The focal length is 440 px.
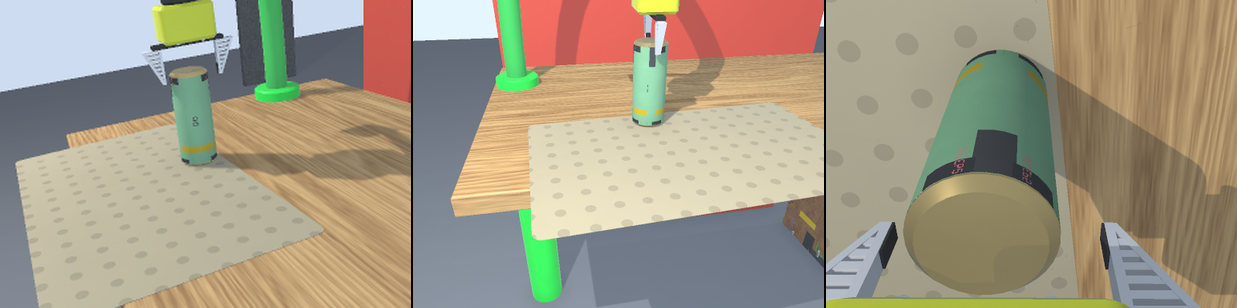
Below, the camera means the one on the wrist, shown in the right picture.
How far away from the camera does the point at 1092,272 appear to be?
339mm

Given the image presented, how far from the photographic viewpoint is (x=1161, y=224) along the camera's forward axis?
316mm

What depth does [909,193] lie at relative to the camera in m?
0.299

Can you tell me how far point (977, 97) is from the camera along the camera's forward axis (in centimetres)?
19.0

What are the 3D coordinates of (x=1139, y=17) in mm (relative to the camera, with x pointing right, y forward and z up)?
(60, 241, 75)

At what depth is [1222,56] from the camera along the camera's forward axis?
0.253 metres

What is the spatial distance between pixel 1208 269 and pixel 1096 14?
0.218m

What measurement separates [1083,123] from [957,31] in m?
0.093

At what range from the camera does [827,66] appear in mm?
254

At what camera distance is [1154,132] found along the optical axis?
27.8cm

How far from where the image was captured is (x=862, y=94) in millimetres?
263

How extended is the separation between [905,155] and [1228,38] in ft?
0.678

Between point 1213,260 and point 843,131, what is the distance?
0.914 ft

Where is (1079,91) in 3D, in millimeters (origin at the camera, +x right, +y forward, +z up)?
(29, 263, 37)

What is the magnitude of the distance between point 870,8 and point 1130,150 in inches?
6.85

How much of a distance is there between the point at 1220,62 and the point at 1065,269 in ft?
0.602

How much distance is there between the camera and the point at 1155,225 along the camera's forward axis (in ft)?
1.038

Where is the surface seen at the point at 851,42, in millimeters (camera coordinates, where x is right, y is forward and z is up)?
(-100, 247, 62)
